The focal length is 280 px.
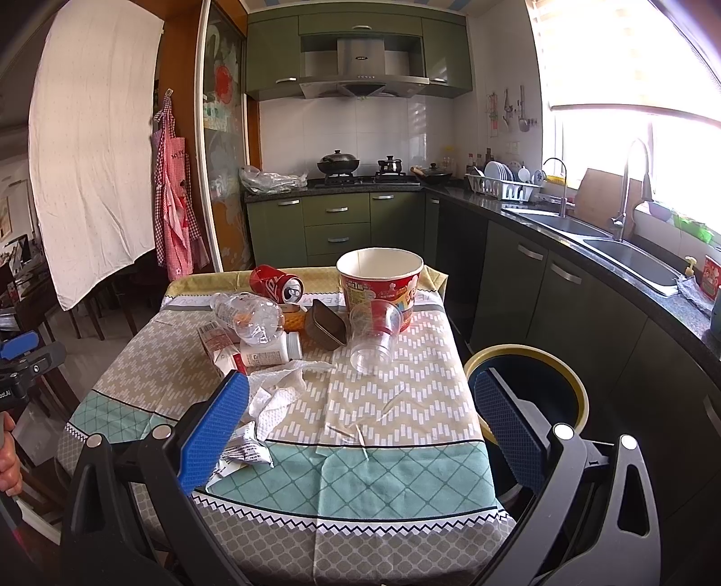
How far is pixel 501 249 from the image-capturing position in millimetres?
972

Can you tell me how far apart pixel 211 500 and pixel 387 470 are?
180 mm

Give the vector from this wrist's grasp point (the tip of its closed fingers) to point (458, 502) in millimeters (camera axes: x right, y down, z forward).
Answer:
(91, 151, 62)

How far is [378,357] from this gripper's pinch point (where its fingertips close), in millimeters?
263

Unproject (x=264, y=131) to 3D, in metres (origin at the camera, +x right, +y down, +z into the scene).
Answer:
(-0.800, -1.418, 1.973)

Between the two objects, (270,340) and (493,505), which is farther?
(270,340)

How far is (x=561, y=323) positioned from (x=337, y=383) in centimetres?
69.6

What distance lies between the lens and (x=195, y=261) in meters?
1.359

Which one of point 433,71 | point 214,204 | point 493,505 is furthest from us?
point 433,71

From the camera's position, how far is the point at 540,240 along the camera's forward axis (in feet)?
2.375

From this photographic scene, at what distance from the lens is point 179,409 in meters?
0.291

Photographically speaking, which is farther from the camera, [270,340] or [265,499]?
[270,340]

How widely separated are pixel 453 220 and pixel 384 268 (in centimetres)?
110.3

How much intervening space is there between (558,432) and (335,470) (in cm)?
22.9

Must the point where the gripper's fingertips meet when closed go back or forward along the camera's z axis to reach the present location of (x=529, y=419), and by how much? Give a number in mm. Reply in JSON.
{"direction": "back", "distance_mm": 56}

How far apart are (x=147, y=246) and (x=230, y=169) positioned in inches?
29.52

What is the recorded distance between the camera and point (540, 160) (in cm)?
120.9

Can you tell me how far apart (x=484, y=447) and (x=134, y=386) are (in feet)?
1.614

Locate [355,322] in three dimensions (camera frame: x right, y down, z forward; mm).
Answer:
(-4, 37, 416)

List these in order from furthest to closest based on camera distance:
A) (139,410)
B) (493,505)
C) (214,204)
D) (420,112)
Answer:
(420,112) > (214,204) > (139,410) > (493,505)

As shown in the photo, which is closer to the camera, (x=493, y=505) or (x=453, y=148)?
(x=493, y=505)

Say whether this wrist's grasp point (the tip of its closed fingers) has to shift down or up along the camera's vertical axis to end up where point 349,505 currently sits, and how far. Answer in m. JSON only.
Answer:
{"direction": "down", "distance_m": 0.150}

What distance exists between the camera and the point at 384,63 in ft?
5.021

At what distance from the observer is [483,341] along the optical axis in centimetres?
118.9

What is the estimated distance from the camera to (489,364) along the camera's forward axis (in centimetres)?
44.7

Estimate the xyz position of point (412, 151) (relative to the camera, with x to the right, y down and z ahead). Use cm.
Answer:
(47.5, -126.5, 213.0)

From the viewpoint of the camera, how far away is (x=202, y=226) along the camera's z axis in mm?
1280
